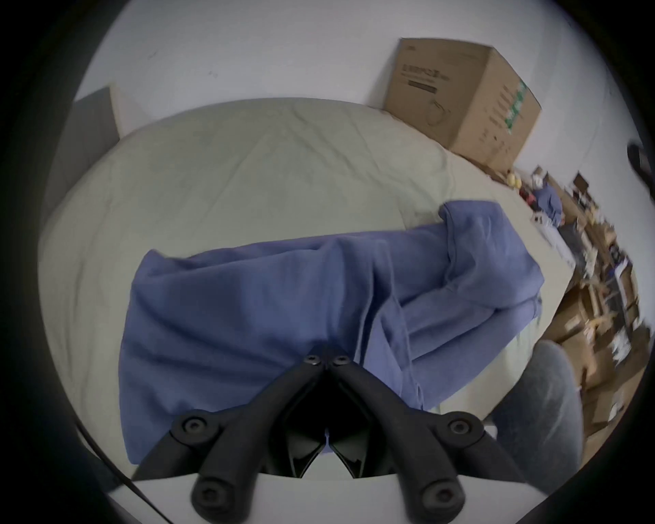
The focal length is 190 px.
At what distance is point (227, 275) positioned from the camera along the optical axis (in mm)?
122

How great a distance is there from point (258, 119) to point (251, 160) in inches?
10.29

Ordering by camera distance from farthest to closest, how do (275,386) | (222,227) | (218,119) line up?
(218,119)
(222,227)
(275,386)

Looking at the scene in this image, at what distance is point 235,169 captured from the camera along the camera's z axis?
0.22 metres

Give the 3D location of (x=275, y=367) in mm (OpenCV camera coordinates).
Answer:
(-34, 68, 110)

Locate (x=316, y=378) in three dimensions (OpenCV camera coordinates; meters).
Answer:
(-0.005, 0.052, 0.076)

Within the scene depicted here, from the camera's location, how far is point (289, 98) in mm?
628

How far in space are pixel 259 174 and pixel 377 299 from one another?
205mm

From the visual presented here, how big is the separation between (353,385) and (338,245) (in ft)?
0.31

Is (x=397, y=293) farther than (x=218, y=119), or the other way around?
(x=218, y=119)

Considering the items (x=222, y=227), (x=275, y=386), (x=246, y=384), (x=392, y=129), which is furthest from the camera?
(x=392, y=129)

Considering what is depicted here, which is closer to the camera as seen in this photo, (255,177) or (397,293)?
(397,293)

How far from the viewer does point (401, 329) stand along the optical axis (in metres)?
0.13

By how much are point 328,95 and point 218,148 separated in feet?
2.85

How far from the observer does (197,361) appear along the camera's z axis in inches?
4.00

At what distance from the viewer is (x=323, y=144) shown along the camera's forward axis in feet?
1.00

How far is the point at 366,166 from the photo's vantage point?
0.908 feet

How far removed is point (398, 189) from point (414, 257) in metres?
0.13

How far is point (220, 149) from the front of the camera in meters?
0.26

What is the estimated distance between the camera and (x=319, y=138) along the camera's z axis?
0.32 m

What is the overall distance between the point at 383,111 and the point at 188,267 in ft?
3.60

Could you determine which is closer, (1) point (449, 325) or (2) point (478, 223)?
(1) point (449, 325)

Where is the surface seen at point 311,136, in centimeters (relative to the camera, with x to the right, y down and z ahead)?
(-3.2, -24.2, 32.2)
